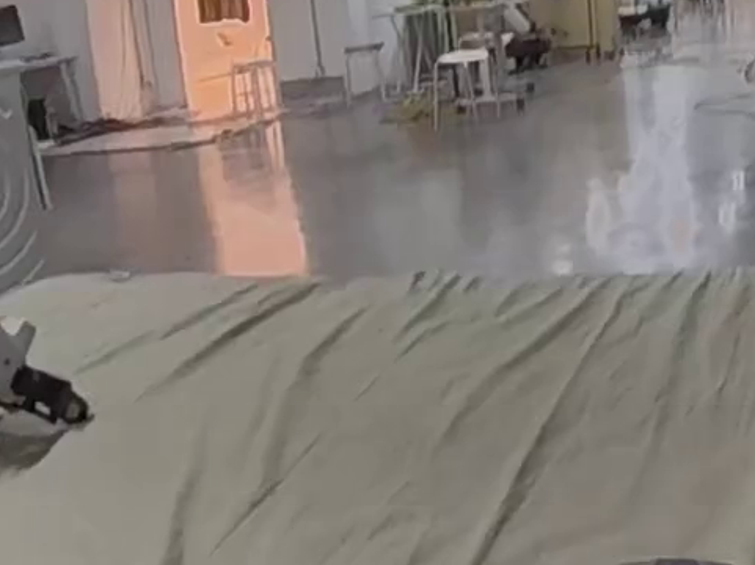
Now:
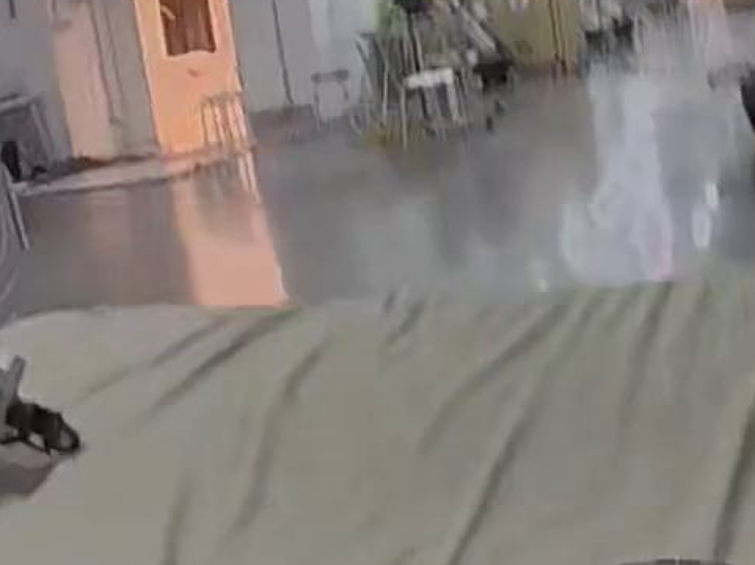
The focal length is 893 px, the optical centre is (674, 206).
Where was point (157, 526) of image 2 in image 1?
[166, 504]
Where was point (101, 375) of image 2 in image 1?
[114, 343]
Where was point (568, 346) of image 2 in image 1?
[605, 336]
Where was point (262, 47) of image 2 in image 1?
[296, 18]
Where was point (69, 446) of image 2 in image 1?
[77, 416]
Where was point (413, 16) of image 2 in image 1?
out of view
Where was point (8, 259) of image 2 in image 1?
[29, 217]
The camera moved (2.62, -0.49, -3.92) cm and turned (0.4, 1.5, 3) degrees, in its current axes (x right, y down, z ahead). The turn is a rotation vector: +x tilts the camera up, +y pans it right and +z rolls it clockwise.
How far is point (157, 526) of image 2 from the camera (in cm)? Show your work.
Same point in image 1: (166, 504)
Lens distortion: too large to triangulate
Depth by eye ≈ 67.2 cm
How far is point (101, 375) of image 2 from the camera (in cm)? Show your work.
Same point in image 1: (114, 343)
Lens distortion: too large to triangulate
Depth by eye ≈ 103.4 cm
